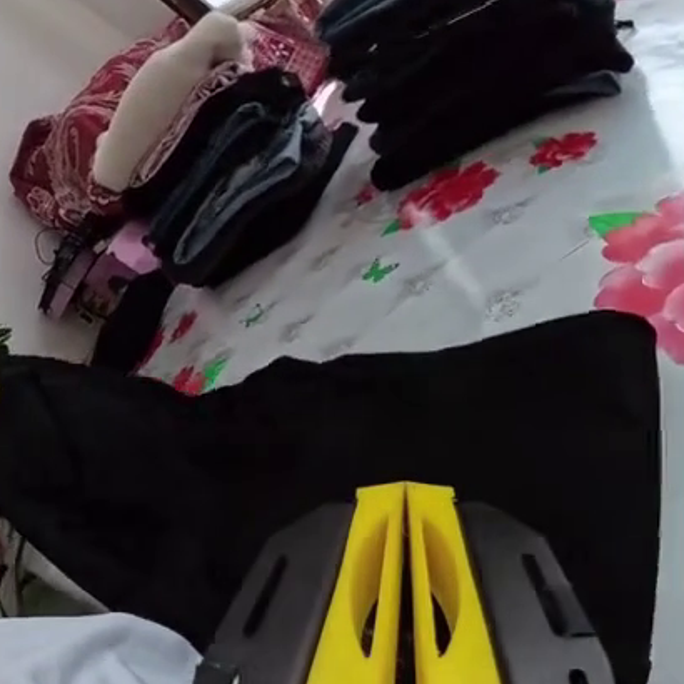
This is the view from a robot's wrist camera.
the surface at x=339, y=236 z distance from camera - 707 mm.
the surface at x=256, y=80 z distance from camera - 727 mm.
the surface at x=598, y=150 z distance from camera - 456 mm.
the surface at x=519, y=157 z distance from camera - 541 mm.
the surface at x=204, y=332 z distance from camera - 845 mm.
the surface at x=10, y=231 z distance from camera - 1332 mm.
